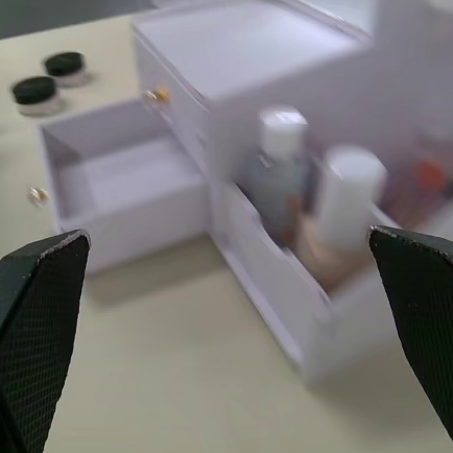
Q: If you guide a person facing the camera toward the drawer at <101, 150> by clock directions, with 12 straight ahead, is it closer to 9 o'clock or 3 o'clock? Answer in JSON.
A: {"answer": "3 o'clock"}
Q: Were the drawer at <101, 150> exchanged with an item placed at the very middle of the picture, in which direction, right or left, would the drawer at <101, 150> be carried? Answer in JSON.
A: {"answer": "right"}
